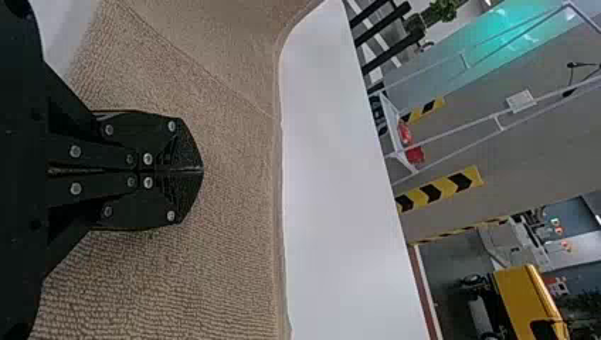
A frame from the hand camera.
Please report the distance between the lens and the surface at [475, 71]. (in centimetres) 212
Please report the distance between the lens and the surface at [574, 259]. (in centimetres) 1019
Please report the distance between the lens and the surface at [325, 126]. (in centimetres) 41
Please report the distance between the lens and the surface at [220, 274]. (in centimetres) 20
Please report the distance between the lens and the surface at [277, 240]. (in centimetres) 25
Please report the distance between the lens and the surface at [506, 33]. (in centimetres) 205
